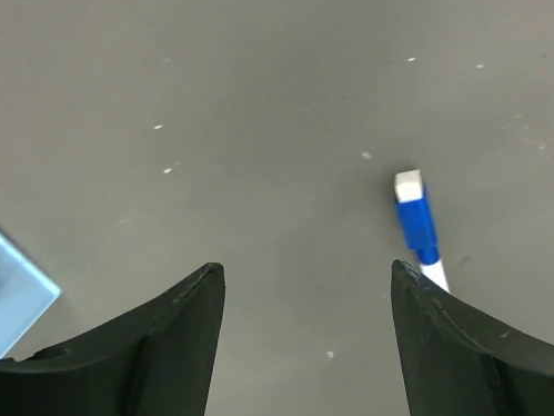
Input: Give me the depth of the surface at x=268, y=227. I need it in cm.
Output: 20.5 centimeters
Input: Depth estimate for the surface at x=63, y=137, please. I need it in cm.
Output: 21.4 centimeters
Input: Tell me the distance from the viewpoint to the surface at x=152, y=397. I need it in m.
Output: 0.086 meters
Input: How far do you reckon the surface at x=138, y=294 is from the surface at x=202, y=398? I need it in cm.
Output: 14.7 centimeters
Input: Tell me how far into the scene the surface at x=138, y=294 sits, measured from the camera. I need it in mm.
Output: 256 millimeters
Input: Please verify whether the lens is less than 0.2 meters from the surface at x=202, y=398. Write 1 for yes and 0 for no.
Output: 1
